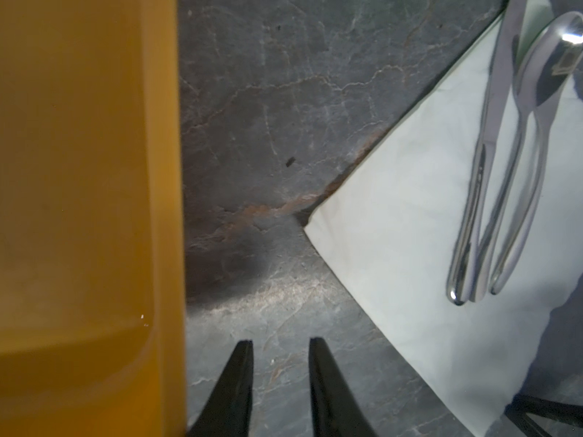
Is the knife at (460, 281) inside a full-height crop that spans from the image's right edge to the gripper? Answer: Yes.
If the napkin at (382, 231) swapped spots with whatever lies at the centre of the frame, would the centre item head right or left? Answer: Right.
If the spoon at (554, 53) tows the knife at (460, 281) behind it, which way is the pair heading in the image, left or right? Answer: Right.
